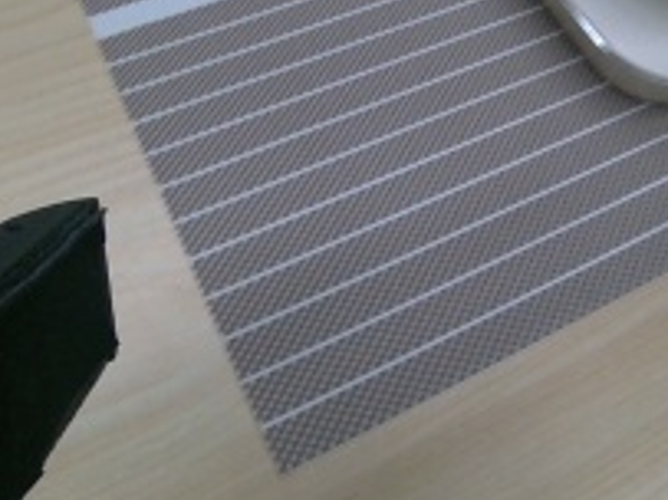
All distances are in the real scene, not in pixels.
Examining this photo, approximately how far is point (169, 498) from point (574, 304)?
4.61 inches

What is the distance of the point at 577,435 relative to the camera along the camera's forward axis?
0.18 meters

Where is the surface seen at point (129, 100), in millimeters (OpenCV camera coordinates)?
(-64, -48, 227)

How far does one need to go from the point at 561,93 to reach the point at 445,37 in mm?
43

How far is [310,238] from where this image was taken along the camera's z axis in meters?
0.21

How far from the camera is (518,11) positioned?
24.4cm

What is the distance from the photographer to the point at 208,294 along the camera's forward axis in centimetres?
20.0

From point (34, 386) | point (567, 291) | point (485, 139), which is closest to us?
point (34, 386)

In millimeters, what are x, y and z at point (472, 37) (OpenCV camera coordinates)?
(48, -73, 238)

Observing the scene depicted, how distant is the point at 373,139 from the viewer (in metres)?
0.22

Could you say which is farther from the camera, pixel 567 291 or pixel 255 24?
pixel 255 24

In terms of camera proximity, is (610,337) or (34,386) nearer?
(34,386)

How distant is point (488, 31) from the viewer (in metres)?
0.24

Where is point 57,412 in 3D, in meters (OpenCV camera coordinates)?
(-0.031, 0.018, 0.083)

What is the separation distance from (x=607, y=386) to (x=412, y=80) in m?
0.11

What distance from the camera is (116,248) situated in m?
0.21

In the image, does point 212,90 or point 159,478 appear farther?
point 212,90

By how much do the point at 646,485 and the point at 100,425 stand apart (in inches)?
5.41

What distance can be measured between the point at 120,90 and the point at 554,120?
140 mm

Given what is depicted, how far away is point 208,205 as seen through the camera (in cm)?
21.1

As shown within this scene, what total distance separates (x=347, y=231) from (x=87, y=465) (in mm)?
90

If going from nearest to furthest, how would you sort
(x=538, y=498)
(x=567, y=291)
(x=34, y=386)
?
(x=34, y=386), (x=538, y=498), (x=567, y=291)

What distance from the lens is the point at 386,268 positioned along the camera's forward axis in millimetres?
203
